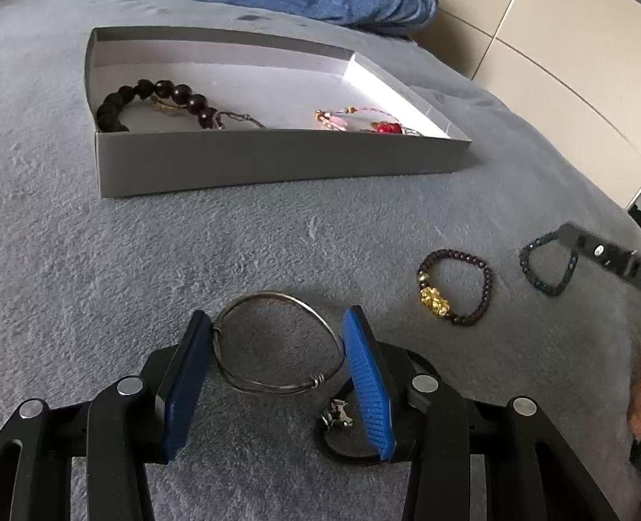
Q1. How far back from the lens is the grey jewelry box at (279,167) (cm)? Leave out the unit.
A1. 18.4

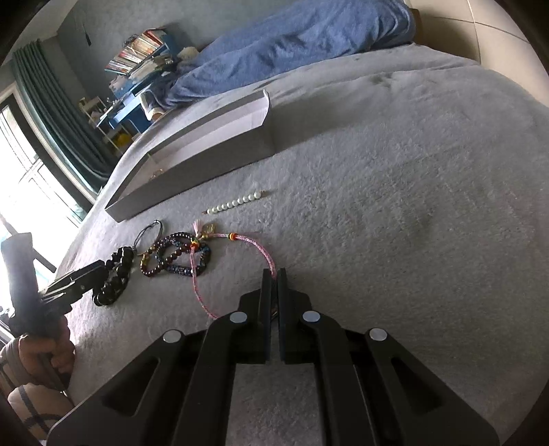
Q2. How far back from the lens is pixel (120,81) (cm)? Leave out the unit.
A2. 117.9

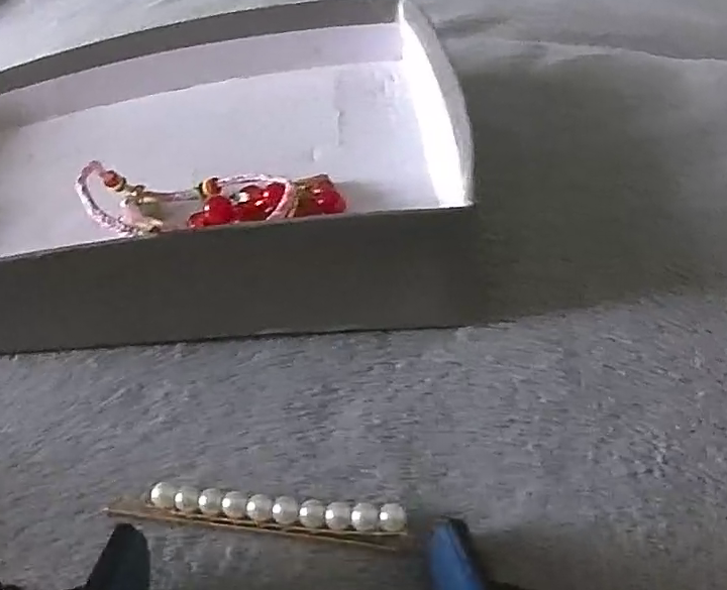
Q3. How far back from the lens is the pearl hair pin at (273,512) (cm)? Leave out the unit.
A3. 12.3

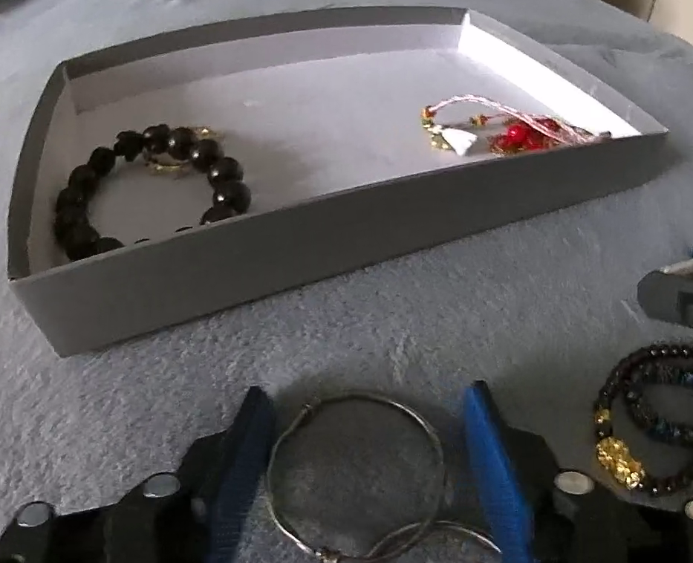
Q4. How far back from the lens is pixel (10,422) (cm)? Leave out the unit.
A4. 10.8

